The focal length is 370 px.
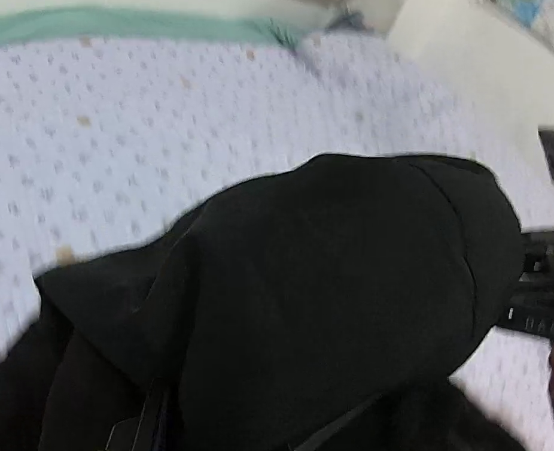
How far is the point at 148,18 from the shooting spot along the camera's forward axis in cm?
61.6

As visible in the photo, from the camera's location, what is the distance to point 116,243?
1.156ft

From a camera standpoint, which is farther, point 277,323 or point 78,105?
point 78,105

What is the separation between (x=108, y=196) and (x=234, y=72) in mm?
388

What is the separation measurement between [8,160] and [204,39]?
1.592 feet

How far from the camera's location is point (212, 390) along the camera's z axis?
9.8 cm

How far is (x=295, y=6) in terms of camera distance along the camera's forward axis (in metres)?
0.834

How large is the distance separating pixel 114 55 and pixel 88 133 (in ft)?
0.684

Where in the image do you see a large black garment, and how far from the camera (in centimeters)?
(327, 291), 11.1 centimeters

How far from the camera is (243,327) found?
106mm

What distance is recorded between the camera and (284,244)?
11.6 centimetres

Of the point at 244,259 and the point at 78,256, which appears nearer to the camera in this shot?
the point at 244,259

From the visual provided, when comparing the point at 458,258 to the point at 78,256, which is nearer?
the point at 458,258

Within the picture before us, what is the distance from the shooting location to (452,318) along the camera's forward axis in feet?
0.380

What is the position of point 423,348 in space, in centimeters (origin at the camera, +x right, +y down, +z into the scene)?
(5.0, 3.8, 11.1)

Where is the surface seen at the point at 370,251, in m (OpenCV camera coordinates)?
(0.030, 0.008, 0.117)

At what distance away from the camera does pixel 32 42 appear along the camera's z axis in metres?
0.462

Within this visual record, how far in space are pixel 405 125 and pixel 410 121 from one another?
20mm
